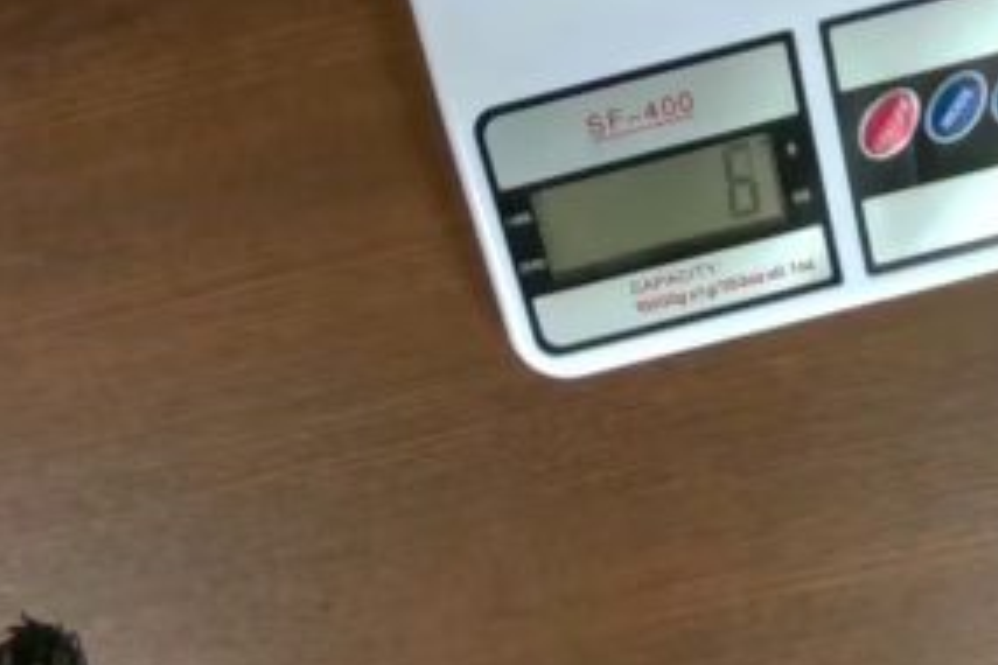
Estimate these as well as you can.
Taking its longest dimension, the display measures about 5.1 cm.
Relative to the camera, the display sits at a depth of 24.2 cm.
The display near (702, 190) lies at a distance from the scale near (803, 47) of about 3.6 cm.
The span of the display from edge to edge is 1.9 cm.
